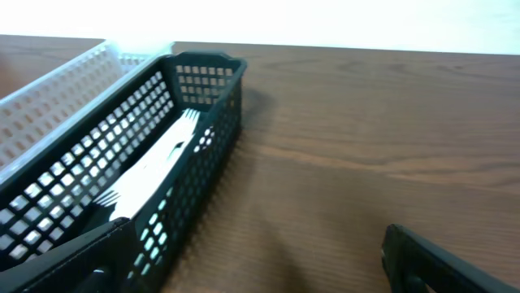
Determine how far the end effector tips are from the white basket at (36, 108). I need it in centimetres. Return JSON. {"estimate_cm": 36.0}
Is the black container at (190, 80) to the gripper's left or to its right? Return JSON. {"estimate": "left"}
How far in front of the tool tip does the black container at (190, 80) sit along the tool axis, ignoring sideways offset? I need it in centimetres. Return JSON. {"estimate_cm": 30.0}
